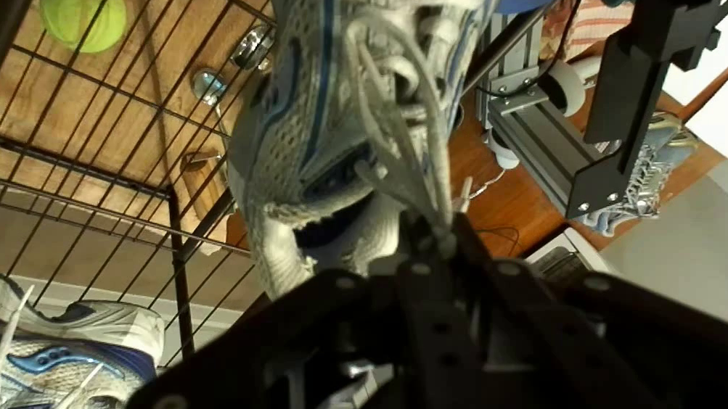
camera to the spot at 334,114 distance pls It's about 17 centimeters away.
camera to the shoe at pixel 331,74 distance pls It's about 16 centimeters away.
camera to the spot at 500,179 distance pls It's about 104 centimeters away.
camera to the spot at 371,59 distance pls It's about 16 centimeters away.
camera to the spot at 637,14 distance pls It's about 48 centimeters away.
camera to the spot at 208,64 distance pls It's about 65 centimeters away.
